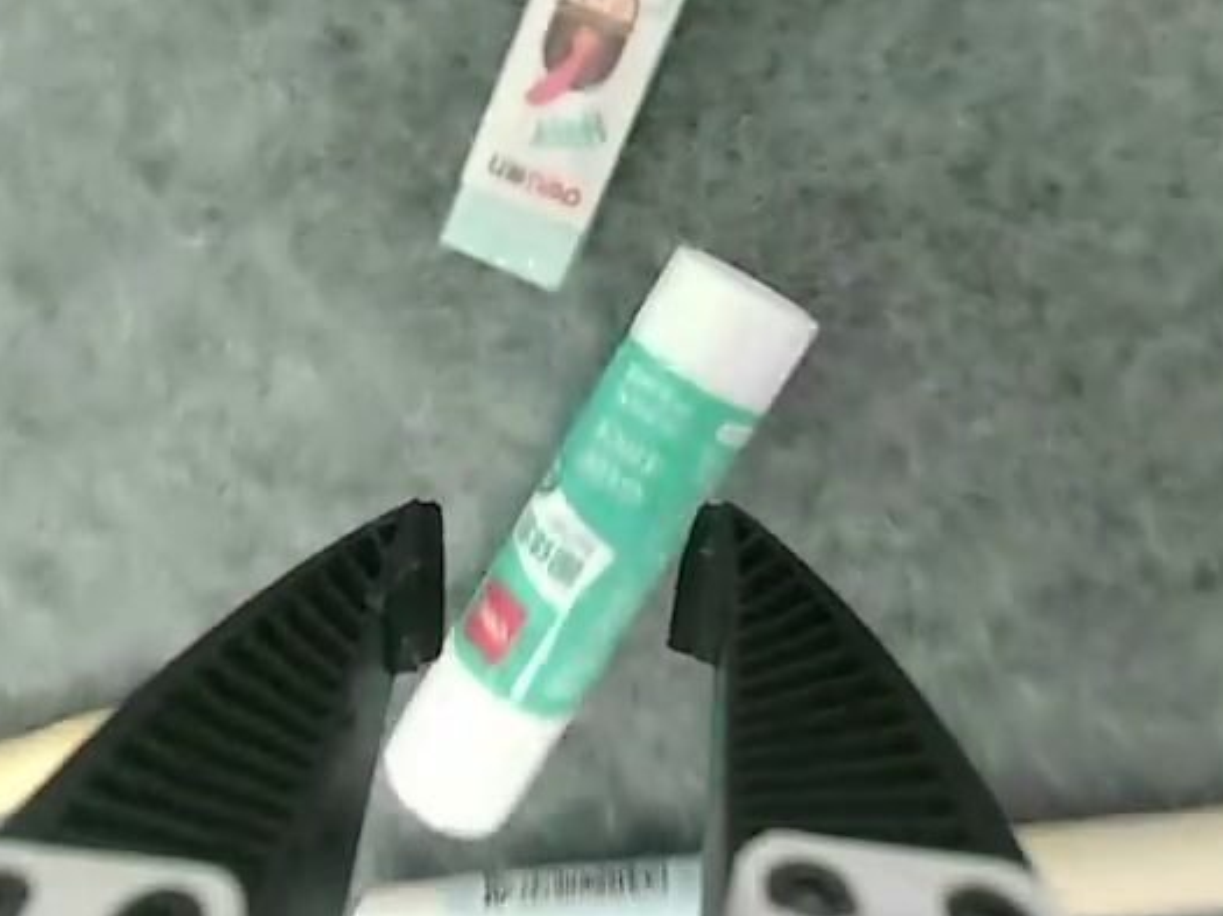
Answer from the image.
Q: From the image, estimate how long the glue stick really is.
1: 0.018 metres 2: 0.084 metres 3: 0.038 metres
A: 2: 0.084 metres
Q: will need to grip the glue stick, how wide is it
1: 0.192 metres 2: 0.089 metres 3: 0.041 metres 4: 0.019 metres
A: 4: 0.019 metres
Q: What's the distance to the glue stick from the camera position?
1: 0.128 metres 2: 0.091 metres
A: 1: 0.128 metres
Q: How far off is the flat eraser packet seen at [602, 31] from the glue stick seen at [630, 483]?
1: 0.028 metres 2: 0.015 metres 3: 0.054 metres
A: 3: 0.054 metres
